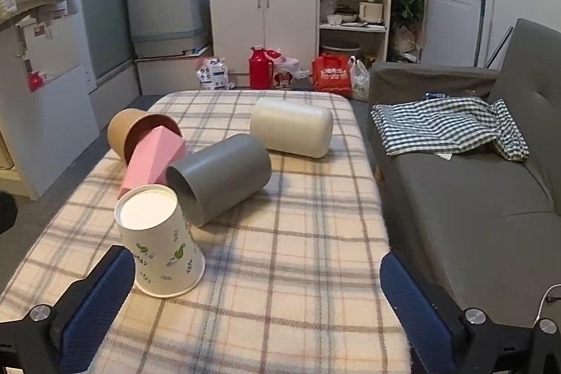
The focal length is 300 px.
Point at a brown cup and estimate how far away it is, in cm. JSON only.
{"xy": [129, 124], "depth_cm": 35.1}
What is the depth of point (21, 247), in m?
0.89
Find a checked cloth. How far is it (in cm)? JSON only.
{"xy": [279, 366], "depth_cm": 18.8}
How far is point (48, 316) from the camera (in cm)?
6.1
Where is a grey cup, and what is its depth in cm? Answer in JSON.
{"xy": [224, 173], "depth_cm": 30.1}
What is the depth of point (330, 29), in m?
1.95
